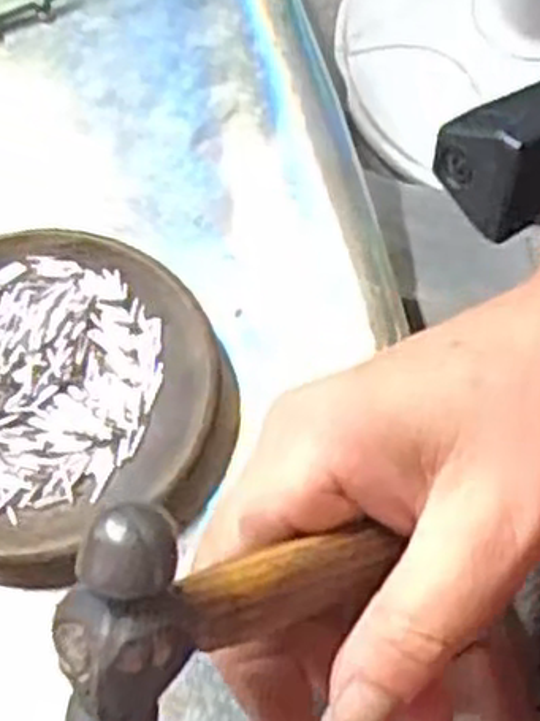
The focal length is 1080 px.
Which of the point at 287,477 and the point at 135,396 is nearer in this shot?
the point at 287,477

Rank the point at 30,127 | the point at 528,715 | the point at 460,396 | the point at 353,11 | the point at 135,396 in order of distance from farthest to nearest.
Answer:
the point at 353,11, the point at 30,127, the point at 135,396, the point at 528,715, the point at 460,396

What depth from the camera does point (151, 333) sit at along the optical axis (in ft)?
1.161

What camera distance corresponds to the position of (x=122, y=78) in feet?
1.351

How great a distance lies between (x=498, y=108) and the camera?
30.3cm

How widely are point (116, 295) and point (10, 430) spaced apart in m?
0.056

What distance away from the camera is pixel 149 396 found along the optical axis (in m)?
0.346

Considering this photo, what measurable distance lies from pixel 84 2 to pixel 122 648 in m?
0.300

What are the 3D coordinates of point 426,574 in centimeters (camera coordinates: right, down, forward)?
(3.3, 4.5, 22.6)

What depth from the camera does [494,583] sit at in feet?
0.730

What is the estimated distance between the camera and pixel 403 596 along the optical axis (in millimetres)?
227

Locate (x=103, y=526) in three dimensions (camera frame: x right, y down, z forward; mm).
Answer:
(-30, 30, 195)

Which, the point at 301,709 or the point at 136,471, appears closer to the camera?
the point at 301,709

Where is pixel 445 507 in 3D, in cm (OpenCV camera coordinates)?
(3.7, 3.1, 22.6)

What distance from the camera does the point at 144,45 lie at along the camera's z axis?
417mm

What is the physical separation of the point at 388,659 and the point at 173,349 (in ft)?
0.501

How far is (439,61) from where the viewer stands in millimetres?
1030

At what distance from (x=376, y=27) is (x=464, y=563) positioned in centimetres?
89.6

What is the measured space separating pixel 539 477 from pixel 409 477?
0.089ft

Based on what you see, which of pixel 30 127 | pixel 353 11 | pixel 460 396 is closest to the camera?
pixel 460 396

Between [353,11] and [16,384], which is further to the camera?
[353,11]

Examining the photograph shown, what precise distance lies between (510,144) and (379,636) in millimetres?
135

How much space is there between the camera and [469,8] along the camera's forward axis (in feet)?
3.410
